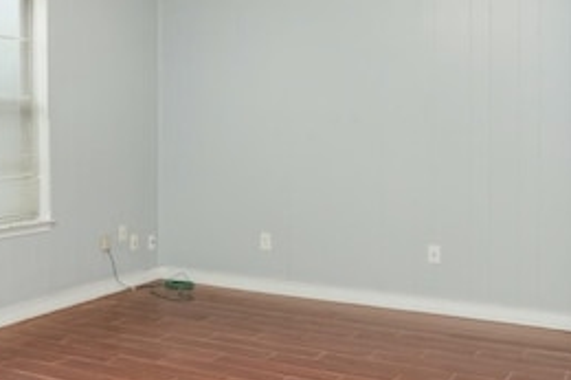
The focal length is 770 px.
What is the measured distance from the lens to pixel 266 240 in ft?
18.1

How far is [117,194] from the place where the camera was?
5380 millimetres

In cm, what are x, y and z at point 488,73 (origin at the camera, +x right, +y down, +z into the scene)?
(118, -70, 484)

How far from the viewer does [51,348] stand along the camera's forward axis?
403 cm

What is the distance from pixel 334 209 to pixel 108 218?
5.07 ft

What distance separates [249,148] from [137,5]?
1337 mm

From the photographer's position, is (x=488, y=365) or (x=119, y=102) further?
(x=119, y=102)

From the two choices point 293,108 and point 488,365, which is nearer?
point 488,365

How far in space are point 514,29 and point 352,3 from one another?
1.00m

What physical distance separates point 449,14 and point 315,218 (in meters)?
1.56

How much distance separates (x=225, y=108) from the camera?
5.60 metres

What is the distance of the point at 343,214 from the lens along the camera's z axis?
5.28 meters

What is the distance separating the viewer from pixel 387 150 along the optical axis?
513cm

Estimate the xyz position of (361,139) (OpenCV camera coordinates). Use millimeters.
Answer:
(473, -338, 5206)

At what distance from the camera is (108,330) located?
442 centimetres

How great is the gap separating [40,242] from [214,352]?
138 centimetres

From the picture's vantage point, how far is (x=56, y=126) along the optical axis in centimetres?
479

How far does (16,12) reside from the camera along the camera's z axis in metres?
4.57

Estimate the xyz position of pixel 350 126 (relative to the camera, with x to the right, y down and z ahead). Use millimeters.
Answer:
(406, -427, 5230)

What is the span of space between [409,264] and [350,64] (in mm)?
1335

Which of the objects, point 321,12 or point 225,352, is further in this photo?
point 321,12

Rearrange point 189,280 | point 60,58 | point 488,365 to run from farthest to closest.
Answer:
point 189,280
point 60,58
point 488,365

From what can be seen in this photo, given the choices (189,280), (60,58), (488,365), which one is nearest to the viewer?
(488,365)
